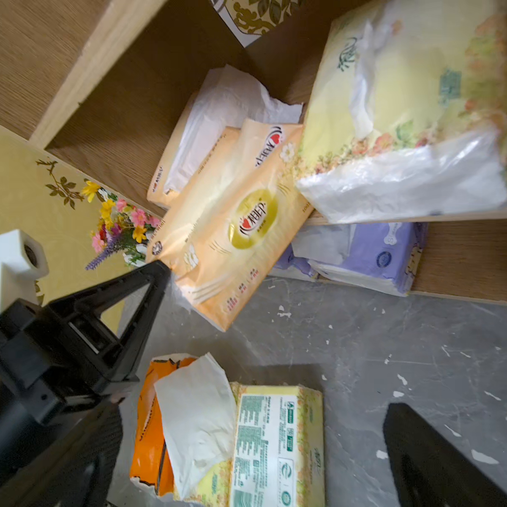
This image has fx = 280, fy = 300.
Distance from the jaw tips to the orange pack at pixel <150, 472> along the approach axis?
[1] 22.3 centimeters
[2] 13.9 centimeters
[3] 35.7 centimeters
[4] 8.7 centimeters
[2] 13.9 centimeters
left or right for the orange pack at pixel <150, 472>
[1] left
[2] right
[1] left
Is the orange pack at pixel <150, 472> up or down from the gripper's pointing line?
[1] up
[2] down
[2] down
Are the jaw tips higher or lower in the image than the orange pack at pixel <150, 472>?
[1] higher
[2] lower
[1] higher
